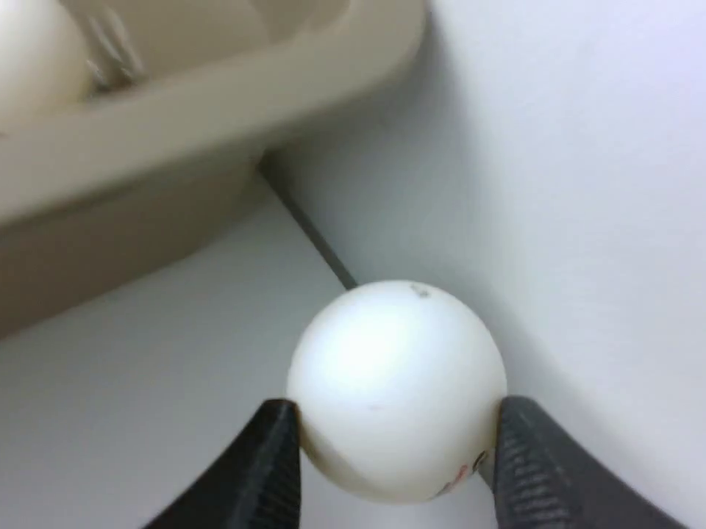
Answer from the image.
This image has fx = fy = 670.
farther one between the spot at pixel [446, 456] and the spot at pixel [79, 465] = The spot at pixel [79, 465].
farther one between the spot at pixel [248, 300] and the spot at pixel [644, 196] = The spot at pixel [248, 300].
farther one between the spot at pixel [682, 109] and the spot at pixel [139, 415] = The spot at pixel [139, 415].
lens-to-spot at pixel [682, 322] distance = 5.3 inches.
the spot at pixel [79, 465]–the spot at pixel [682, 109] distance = 6.2 inches.
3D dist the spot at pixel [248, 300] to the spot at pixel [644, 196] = 4.7 inches.
